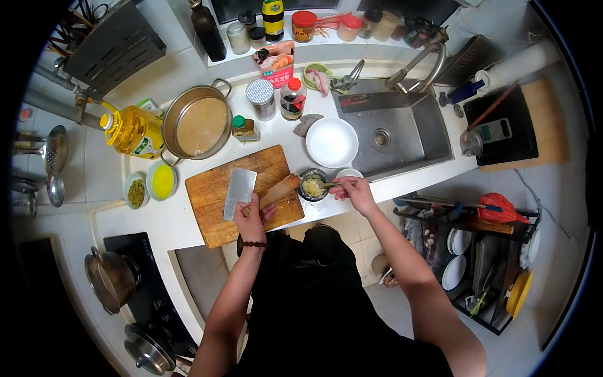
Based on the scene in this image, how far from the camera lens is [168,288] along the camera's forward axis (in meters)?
0.623

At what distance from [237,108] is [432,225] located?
55.69 inches

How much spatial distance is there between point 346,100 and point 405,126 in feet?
1.454

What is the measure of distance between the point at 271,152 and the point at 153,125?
0.462 metres

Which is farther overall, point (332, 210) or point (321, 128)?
point (332, 210)

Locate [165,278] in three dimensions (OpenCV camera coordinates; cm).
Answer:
(-63.9, 42.5, 62.2)

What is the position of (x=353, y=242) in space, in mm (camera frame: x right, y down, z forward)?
(385, 477, 1494)

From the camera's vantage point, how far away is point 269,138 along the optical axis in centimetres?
69.1

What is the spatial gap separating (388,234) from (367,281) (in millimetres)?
1281

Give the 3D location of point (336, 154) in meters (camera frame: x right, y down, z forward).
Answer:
(0.101, -0.099, 0.632)

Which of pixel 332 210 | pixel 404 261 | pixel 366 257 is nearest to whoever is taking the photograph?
pixel 404 261

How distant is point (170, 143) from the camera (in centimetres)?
59.6

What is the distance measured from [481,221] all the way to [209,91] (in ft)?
4.367

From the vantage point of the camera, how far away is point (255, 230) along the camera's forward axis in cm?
41.2

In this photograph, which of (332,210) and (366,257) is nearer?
(332,210)

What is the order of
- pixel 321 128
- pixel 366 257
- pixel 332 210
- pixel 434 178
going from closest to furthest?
pixel 321 128, pixel 332 210, pixel 434 178, pixel 366 257

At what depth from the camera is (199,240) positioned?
0.631 metres

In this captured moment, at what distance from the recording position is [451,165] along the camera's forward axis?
0.763m

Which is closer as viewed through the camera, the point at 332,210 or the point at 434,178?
the point at 332,210

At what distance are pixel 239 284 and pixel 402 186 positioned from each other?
695 millimetres

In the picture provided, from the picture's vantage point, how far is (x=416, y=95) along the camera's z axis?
2.923 feet

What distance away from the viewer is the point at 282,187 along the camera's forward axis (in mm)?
487

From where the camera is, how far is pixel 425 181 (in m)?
0.754
